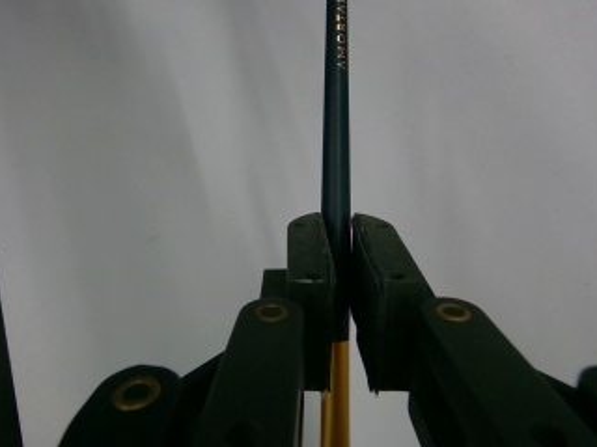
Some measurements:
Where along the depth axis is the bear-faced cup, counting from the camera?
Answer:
not visible
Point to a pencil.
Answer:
(336, 140)
